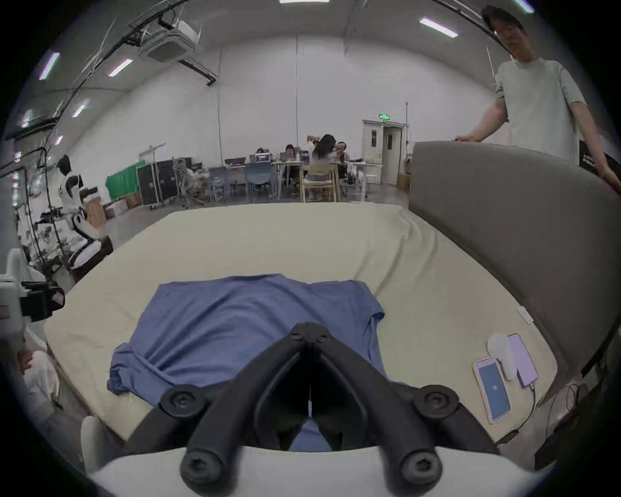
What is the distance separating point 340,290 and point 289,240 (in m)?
0.374

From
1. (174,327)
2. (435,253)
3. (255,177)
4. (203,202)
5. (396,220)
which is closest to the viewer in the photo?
(174,327)

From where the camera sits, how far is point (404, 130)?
4840 mm

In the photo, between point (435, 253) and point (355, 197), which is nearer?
point (435, 253)

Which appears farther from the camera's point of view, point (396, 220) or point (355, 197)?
point (355, 197)

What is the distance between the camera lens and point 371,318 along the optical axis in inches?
15.28

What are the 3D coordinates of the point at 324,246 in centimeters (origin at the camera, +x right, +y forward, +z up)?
(5.6, 72.8, 1.0)

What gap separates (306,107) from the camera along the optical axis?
4565mm

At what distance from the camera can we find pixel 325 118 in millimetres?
4751

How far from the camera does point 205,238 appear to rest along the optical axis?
2.710 feet

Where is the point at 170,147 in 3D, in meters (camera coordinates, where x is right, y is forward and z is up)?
(-5.139, 4.812, 3.723)

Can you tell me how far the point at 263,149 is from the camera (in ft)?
14.473

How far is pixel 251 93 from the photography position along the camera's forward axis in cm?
424.8

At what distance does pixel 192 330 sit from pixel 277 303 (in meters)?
0.220

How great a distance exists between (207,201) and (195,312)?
4.227 meters

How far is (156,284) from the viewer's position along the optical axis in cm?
49.5

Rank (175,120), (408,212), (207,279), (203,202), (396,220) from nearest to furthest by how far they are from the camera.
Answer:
(207,279) → (396,220) → (408,212) → (203,202) → (175,120)

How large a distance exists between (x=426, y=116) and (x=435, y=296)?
7.290 metres

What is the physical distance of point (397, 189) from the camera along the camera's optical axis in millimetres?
5360

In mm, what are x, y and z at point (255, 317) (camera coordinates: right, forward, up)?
(-129, 401, -162)

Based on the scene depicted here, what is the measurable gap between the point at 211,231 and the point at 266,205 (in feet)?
1.734

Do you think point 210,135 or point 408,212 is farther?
point 210,135

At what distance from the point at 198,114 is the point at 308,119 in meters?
3.813
